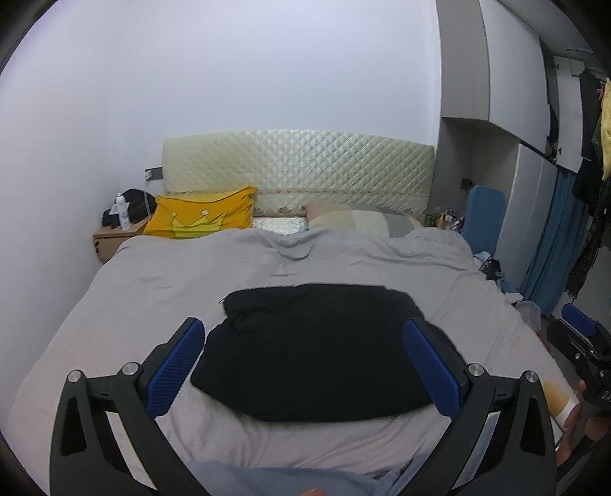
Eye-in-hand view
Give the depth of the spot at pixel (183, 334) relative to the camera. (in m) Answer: 0.093m
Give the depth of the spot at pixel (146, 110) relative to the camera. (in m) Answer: 1.091m
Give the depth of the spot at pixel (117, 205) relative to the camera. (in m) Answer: 1.002m
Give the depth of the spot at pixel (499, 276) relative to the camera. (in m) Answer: 0.926m
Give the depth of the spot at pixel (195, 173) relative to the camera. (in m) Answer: 1.247m
